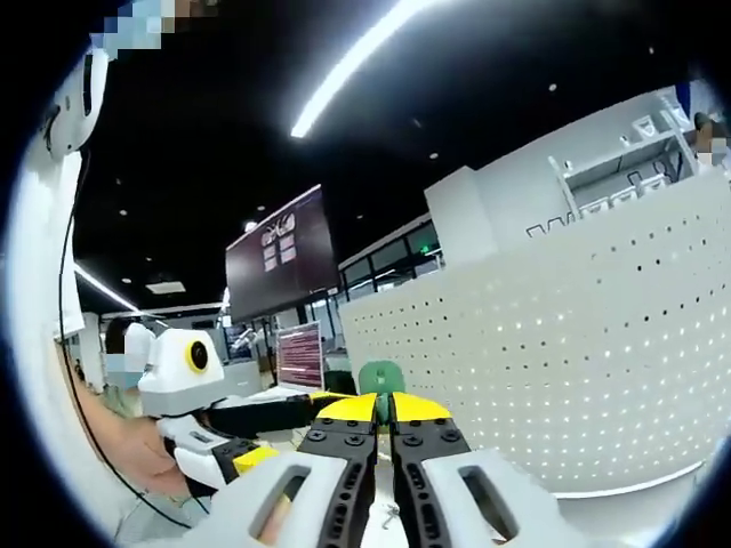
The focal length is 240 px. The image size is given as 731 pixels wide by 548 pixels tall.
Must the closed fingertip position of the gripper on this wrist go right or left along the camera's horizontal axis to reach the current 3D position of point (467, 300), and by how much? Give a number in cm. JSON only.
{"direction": "right", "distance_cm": 10.0}

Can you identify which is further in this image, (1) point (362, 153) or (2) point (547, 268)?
(1) point (362, 153)

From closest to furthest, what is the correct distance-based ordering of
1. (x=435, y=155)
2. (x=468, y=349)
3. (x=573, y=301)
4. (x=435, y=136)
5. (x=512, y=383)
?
(x=573, y=301)
(x=512, y=383)
(x=468, y=349)
(x=435, y=136)
(x=435, y=155)

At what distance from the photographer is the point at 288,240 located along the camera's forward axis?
746 millimetres

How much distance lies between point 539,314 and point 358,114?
218.7 centimetres

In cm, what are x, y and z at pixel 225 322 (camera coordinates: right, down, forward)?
(-360.7, 95.9, 477.2)

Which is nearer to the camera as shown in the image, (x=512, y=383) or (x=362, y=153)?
(x=512, y=383)

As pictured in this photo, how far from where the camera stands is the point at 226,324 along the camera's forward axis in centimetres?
475.9

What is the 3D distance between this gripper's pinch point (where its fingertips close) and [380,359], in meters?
0.313

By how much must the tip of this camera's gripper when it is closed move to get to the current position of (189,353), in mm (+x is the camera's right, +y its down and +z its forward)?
(-150, -3, 2)

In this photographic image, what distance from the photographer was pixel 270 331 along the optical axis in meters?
3.975

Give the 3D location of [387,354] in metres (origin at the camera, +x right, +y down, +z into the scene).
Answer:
(0.014, 0.129, 0.415)

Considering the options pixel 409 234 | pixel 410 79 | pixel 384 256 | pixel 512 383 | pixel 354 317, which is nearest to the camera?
pixel 512 383

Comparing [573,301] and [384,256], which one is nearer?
[573,301]

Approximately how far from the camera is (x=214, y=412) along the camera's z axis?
0.135 metres

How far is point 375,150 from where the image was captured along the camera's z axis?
7.477ft

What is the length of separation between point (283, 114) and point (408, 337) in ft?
6.690

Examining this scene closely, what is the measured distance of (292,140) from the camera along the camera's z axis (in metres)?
1.866

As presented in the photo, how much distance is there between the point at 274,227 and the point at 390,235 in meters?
3.645

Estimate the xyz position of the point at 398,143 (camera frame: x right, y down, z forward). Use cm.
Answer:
(19.0, -144.2, 222.3)

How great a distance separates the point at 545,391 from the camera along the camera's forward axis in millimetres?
212

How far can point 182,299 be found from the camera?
4.403 metres

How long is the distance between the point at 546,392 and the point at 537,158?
9.550ft

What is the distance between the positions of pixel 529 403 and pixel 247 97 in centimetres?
218.6

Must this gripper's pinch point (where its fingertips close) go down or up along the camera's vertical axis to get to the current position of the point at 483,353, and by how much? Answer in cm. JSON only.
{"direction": "down", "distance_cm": 3.6}

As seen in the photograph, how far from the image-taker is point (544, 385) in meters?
0.214

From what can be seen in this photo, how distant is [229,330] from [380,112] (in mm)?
5170
